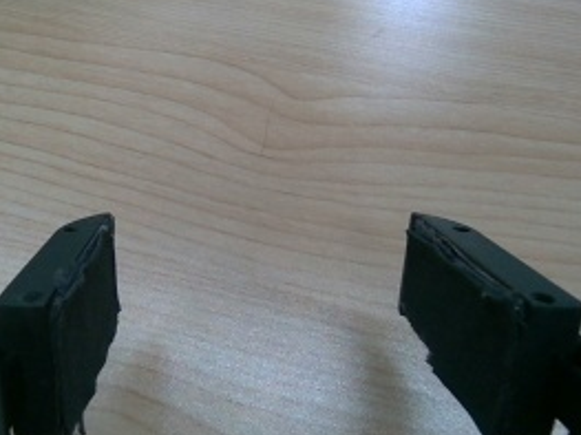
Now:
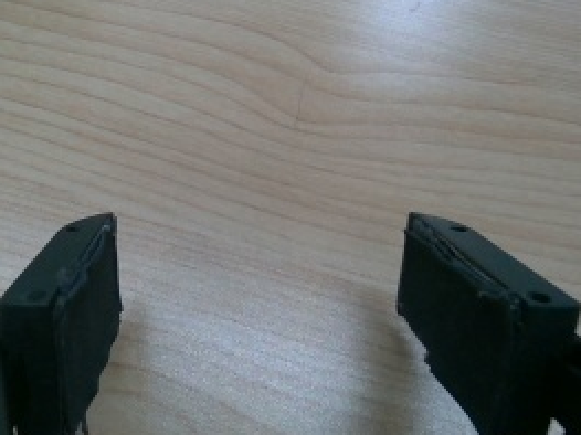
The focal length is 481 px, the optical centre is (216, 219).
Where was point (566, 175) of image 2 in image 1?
[519, 188]
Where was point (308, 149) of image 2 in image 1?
[273, 174]
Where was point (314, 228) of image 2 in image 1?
[278, 249]
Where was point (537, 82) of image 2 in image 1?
[493, 100]
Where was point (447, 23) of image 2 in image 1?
[408, 47]
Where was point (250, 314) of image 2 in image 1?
[217, 333]
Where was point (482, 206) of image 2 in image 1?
hidden
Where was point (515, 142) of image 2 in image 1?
[471, 158]
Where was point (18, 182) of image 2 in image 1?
[5, 217]
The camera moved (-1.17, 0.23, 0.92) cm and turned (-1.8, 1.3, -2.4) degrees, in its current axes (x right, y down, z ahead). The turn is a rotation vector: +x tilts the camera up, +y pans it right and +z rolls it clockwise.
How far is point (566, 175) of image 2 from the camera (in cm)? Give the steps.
In image 1: (519, 188)
Lens distortion: small
With the camera's turn undone = (519, 188) rotated by (1.8, -1.3, 2.4) degrees = (506, 186)
Parallax in x = 506 - 566 = -60 px
Pixels from centre = 506 - 216 = 290 px
Depth = (focal length * move right - pixels from centre * move ahead) / parallax = (481 * (-1.17) - 290 * 0.92) / (-60) = (-562.77 - 266.8) / (-60) = -829.57 / (-60) = 13.8 cm
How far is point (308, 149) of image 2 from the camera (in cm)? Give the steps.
In image 1: (273, 174)
Lens distortion: small
With the camera's turn undone = (273, 174) rotated by (1.8, -1.3, 2.4) degrees = (264, 161)
Parallax in x = 264 - 308 = -44 px
Pixels from centre = 264 - 216 = 48 px
Depth = (focal length * move right - pixels from centre * move ahead) / parallax = (481 * (-1.17) - 48 * 0.92) / (-44) = (-562.77 - 44.16) / (-44) = -606.93 / (-44) = 13.8 cm
